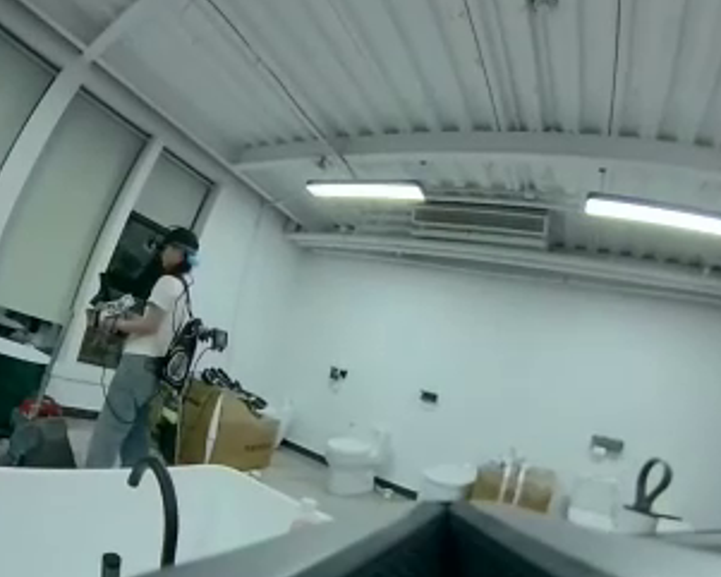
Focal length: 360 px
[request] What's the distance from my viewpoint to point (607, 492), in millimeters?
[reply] 2029mm.
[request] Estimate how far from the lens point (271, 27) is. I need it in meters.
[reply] 1.990m.
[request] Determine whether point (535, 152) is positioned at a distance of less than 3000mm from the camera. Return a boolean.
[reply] True
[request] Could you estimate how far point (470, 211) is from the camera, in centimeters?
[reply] 293.1cm.
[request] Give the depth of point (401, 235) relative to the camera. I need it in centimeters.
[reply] 370.9cm.
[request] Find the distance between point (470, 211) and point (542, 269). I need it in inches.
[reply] 37.5in.
